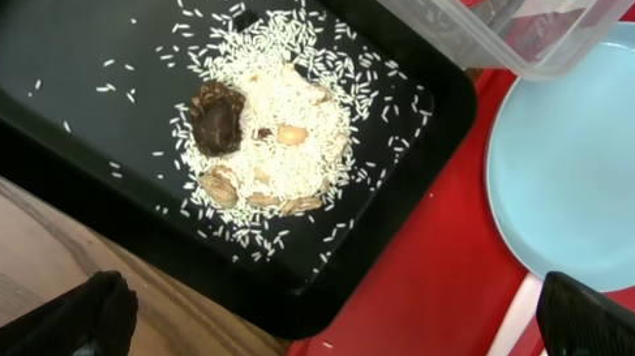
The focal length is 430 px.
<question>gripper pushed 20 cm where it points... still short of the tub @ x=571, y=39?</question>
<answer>no</answer>
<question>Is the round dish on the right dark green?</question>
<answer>No, the round dish on the right is light blue.</answer>
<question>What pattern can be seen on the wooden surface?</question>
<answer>The wooden surface has a pattern of curving grain lines.</answer>
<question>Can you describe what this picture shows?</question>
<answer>A pile of white rice with peanuts and a dark brown lumpy item sits in a black tray, next to a light blue round dish and a clear plastic container on a red surface, with dark gripper tips at the lower corners.</answer>
